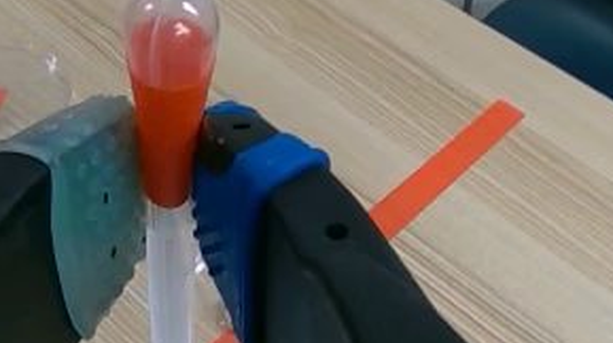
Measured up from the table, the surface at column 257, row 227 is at 27 cm.
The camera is 35 cm above the table.
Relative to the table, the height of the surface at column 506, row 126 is 0 cm.
